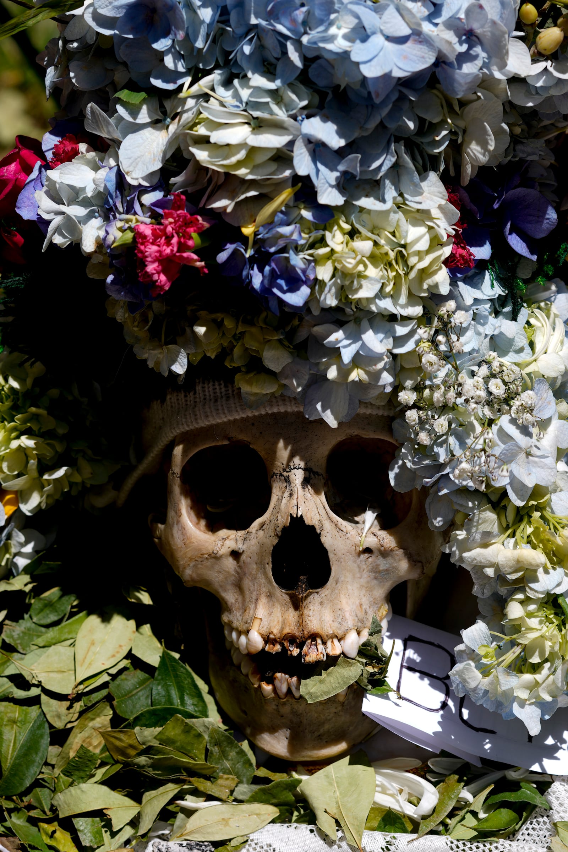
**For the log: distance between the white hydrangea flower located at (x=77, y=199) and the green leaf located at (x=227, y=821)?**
284 millimeters

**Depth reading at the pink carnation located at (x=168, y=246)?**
465 millimeters or so.

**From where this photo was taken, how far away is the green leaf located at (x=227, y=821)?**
That's 524 millimeters.

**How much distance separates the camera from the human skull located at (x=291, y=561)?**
Looks like 544 millimeters.

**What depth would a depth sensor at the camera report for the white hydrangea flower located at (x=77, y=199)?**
About 502 millimeters.

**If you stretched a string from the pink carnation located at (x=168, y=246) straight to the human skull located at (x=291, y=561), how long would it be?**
About 164 millimeters.

